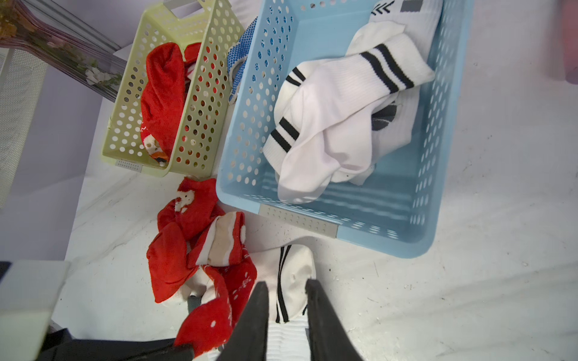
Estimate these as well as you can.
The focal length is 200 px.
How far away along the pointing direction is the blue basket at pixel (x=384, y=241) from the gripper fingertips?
roughly 2.2 in
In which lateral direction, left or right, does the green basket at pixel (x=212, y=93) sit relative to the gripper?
left
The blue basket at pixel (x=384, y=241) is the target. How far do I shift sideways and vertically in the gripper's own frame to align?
right by 2.9 in and down by 0.8 in
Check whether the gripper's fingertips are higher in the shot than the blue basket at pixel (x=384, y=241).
no
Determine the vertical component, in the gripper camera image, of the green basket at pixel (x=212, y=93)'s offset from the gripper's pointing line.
up by 2.1 in
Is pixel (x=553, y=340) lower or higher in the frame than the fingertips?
lower
